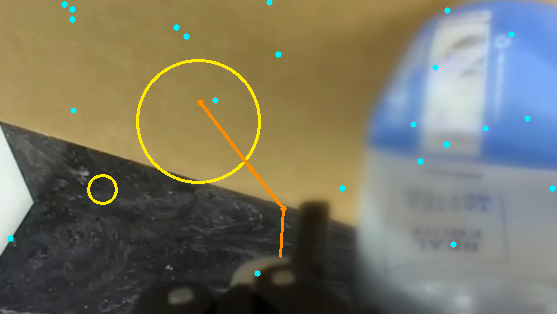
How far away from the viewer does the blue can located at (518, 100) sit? 138 mm
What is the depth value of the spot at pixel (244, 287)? 124 mm
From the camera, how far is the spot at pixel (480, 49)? 149 mm
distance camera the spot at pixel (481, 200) 131 mm
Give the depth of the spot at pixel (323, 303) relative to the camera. 108 mm
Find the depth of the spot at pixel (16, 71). 268 mm
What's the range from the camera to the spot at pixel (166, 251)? 539 mm
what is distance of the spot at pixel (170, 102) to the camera 257 mm
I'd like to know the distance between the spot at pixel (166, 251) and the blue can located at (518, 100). 440 mm
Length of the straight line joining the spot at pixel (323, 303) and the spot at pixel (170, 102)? 165 mm
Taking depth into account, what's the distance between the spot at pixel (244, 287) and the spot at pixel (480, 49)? 84 mm
